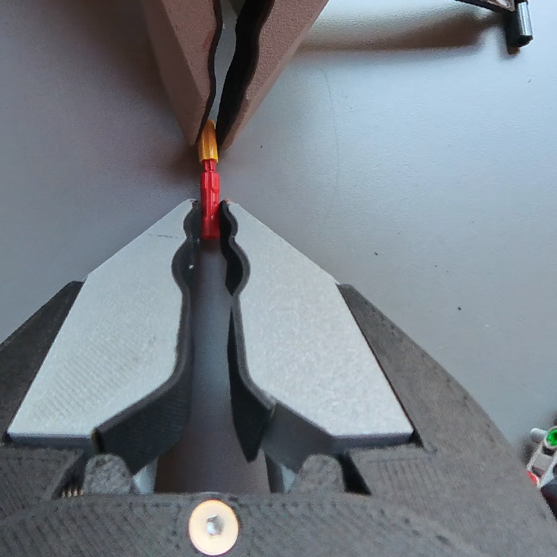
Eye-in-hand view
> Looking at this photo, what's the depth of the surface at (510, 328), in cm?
~16 cm.
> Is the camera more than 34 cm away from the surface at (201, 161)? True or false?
False.
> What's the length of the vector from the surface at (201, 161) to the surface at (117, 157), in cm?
~4 cm.
